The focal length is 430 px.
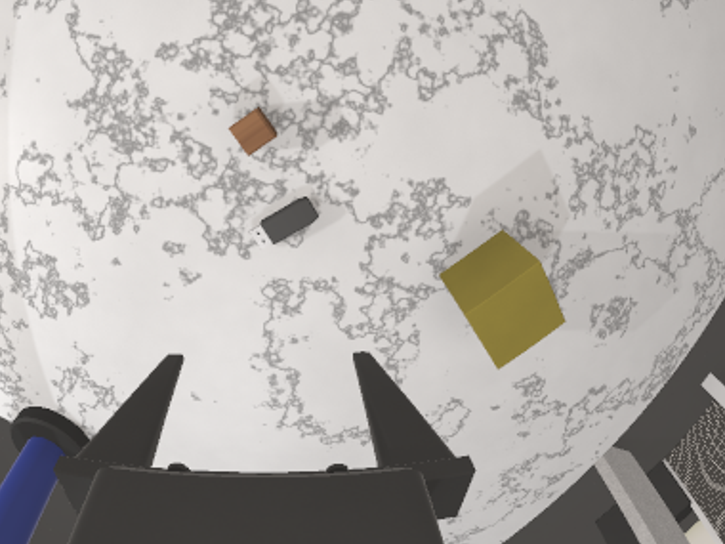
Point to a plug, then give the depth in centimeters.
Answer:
[285,222], 26.4 centimeters

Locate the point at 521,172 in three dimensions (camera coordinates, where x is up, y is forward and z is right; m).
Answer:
(0.066, 0.282, 0.112)

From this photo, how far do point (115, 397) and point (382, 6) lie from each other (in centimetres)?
36.2

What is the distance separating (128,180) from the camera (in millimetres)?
244

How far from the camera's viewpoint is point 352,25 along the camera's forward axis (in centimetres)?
22.7

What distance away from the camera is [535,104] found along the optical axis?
10.37 inches

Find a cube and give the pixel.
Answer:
[252, 130]

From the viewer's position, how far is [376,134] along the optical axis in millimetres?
258

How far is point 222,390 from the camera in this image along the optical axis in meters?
0.32

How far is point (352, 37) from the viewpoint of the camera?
230 mm

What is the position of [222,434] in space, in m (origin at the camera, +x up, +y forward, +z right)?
(-0.144, 0.346, -0.117)

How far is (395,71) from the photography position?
0.24m

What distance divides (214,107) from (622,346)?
1.346 ft

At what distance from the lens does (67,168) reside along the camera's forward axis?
233 millimetres
